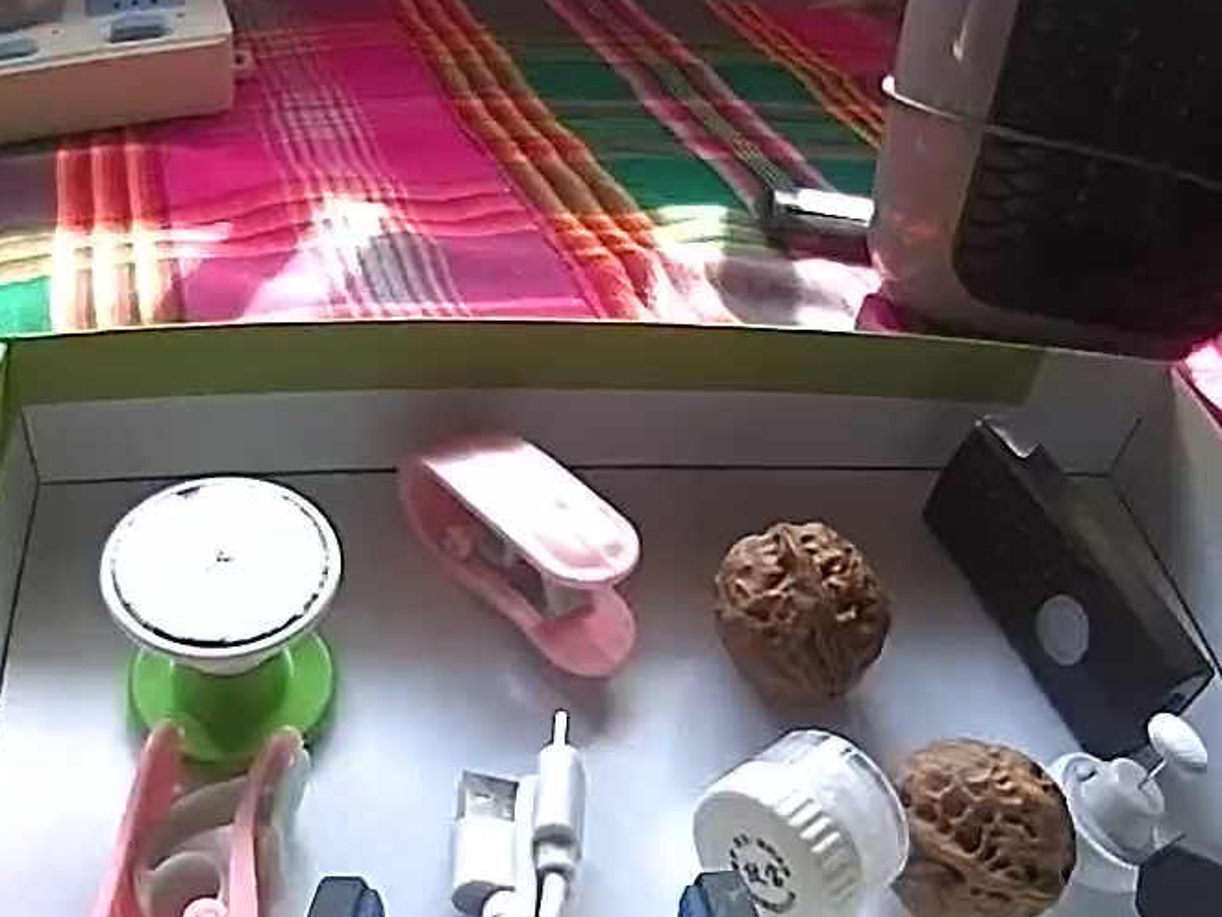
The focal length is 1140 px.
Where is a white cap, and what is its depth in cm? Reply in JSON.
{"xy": [808, 827], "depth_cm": 14.5}
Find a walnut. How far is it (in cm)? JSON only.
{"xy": [798, 608], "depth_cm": 17.9}
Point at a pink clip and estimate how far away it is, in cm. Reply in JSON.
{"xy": [510, 525], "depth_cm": 17.8}
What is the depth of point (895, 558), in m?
0.218
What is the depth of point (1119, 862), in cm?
16.2
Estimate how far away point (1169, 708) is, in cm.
17.5
